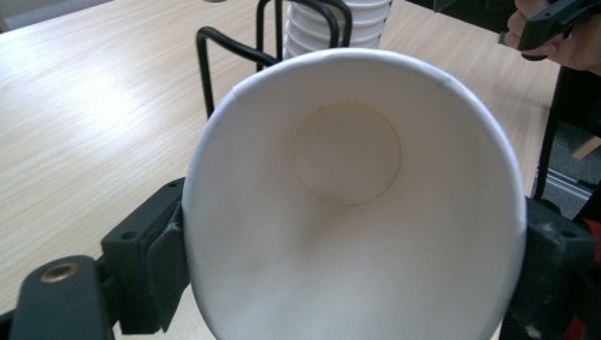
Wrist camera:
is the point at (78, 177) nearer to camera compared to the point at (421, 231) no
Less than 0.03 metres between the lens and the point at (451, 94)? no
distance from camera to the point at (413, 153), in m? Answer in a sentence. Relative to the camera, the point at (413, 153) sits at a depth of 0.098 metres.
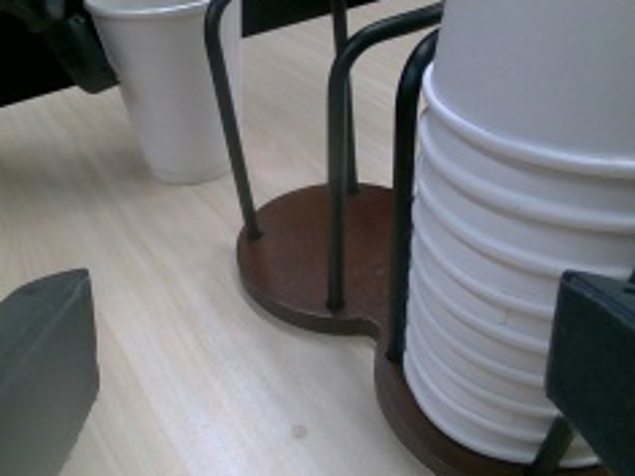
is the point at (251, 391) nearer to camera compared to the point at (536, 410) no
Less than 0.8 metres between the lens and the point at (211, 184)? yes
distance from camera to the point at (445, 127), in m? Answer in a sentence. Relative to the camera, the point at (445, 127) sits at a depth of 0.150 metres.
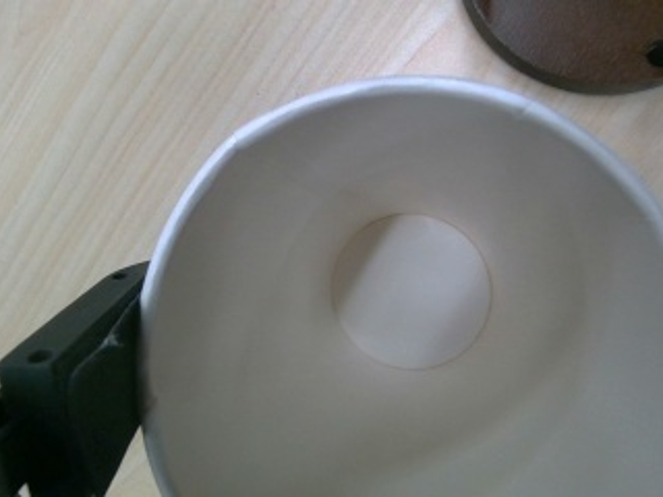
is the point at (616, 415) nearer to camera compared to the point at (442, 348) yes
Less than 0.1 metres between the lens and the point at (641, 241)? yes
distance from camera to the point at (326, 437), in m? Answer in a sentence. Relative to the camera, the point at (326, 437) sits at a depth of 0.107 metres.
